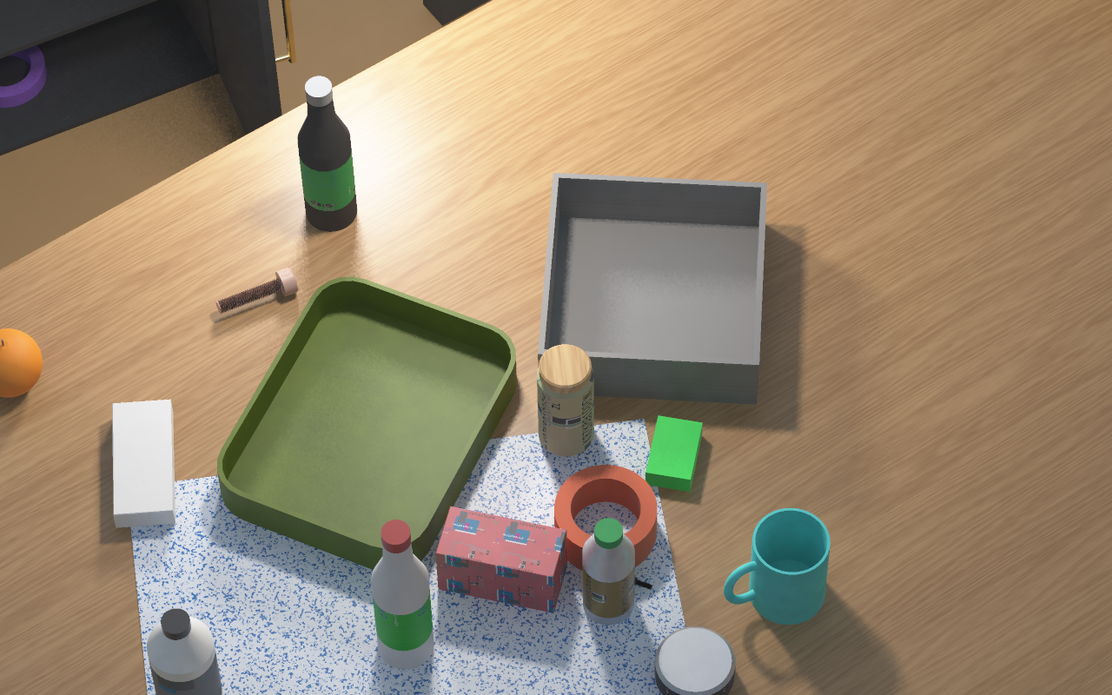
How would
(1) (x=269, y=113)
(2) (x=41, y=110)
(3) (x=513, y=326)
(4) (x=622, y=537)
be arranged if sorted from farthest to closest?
(2) (x=41, y=110) > (1) (x=269, y=113) > (3) (x=513, y=326) > (4) (x=622, y=537)

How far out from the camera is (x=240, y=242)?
4.119 metres

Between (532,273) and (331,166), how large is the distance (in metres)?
0.264

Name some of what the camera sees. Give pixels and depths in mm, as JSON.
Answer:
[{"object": "box", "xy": [501, 559], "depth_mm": 3786}, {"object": "bin", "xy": [658, 284], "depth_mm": 4076}]

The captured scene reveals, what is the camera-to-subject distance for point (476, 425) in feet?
13.021

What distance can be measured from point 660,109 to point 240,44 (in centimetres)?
85.3

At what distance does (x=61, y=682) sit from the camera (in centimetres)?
379.6

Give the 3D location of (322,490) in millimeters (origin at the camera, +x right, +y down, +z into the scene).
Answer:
(-256, 157, 3923)

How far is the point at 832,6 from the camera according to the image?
430.9 cm

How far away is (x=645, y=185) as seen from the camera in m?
4.070

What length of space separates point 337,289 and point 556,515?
39.5 cm

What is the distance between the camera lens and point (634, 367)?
3.942 meters

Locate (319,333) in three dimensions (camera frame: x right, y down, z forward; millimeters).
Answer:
(-268, -16, 4041)

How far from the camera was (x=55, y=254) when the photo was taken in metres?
4.112

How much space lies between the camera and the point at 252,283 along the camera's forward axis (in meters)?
4.086

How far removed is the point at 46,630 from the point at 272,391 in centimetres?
37.3

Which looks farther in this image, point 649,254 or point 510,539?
point 649,254

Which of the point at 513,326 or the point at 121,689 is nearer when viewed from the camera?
the point at 121,689
